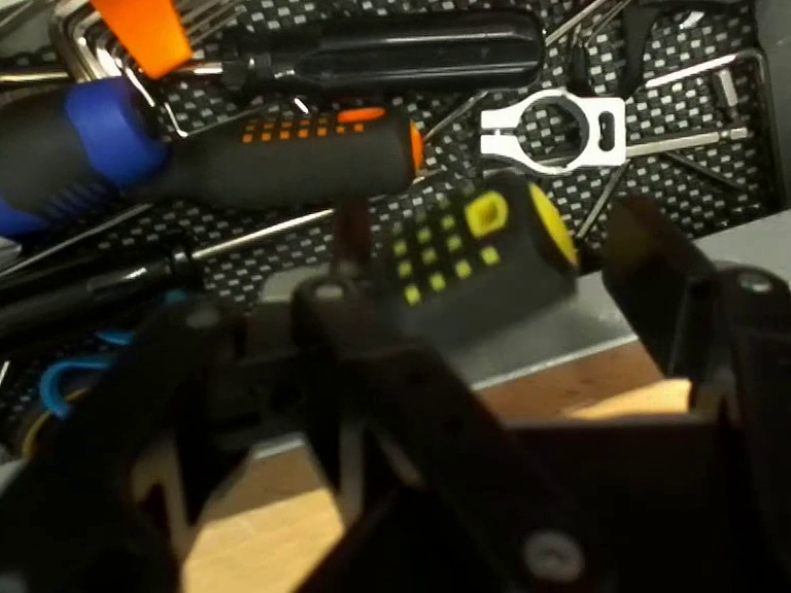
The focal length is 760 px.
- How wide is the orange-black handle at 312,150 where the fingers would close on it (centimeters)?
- around 3.3 cm
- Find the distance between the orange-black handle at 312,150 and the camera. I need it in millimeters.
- around 273 mm
